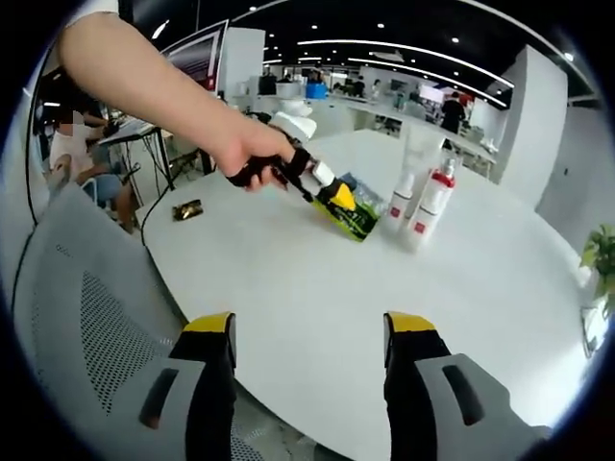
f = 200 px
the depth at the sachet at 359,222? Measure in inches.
approx. 12.8 in
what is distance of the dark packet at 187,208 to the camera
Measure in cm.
approx. 34.4 cm
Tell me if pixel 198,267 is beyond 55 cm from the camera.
no
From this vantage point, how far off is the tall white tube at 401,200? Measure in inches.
approx. 10.9 in
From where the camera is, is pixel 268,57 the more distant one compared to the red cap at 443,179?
yes
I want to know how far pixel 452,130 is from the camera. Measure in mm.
approx. 2914 mm
